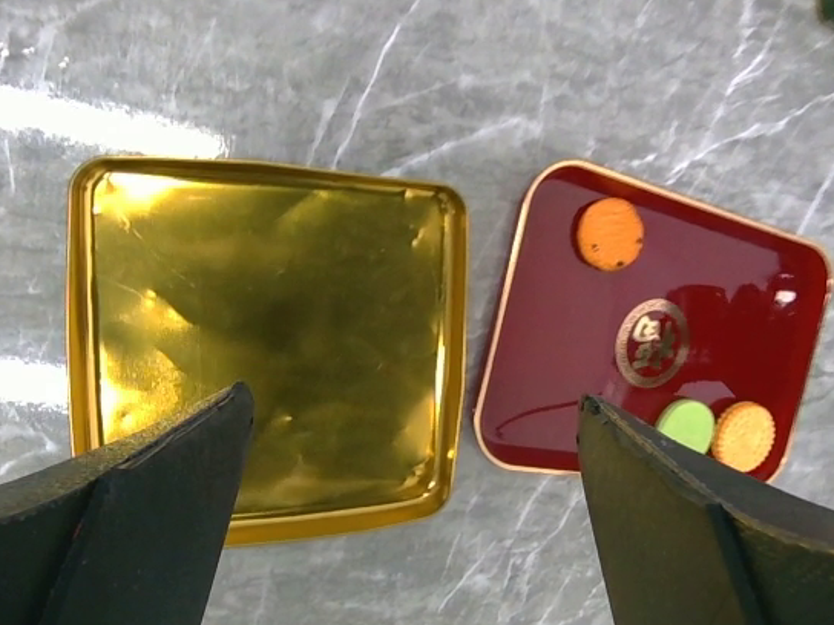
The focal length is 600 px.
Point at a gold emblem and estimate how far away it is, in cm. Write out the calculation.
Pixel: (655, 336)
Edges: (652, 301), (652, 386)
Apparent size = 386 - 301 = 85 px
Actual size ~ 5.4 cm
Depth = focal length * actual size / apparent size = 600 * 5.4 / 85 = 38.1 cm
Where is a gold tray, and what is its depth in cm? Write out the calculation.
Pixel: (307, 284)
Edges: (68, 348), (463, 359)
Apparent size = sqrt((463 - 68)**2 + (359 - 348)**2) = 395 px
Actual size ~ 18.2 cm
Depth = focal length * actual size / apparent size = 600 * 18.2 / 395 = 27.6 cm
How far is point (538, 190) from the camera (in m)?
0.32
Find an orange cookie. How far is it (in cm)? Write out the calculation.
Pixel: (610, 225)
Edges: (610, 198), (610, 270)
Apparent size = 270 - 198 = 72 px
Actual size ~ 4.0 cm
Depth = focal length * actual size / apparent size = 600 * 4.0 / 72 = 33.3 cm
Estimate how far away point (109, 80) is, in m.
0.25
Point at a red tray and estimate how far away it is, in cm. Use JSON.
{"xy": [736, 290], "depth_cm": 38.6}
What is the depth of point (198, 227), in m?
0.27
